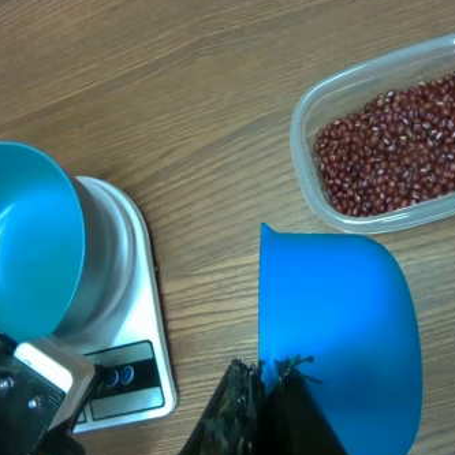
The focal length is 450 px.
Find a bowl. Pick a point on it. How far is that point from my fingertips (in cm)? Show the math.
Where the fingertips would meet: at (274, 388), depth ≈ 9.5 cm
Bowl: at (429, 59), depth ≈ 31.0 cm
Forward = object depth - fingertip depth = 31.0 - 9.5 = 21.5 cm
Right of the fingertips ≈ 10.9 cm
Down from the fingertips ≈ -15.2 cm
Distance = √(forward² + right² + down²) = √(21.5² + 10.9² + (-15.2)²) = 28.5 cm
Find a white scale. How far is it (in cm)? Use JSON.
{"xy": [119, 339], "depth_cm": 36.9}
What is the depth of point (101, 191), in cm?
38.2
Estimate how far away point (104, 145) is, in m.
0.433
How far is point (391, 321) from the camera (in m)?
0.106
